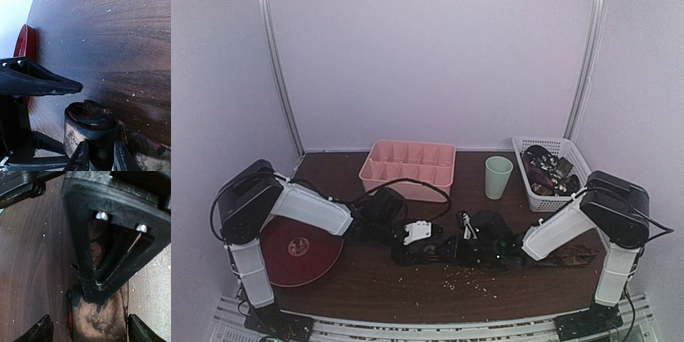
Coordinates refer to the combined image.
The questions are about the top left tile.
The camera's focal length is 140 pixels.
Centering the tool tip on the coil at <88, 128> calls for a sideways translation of 0.3 in left.
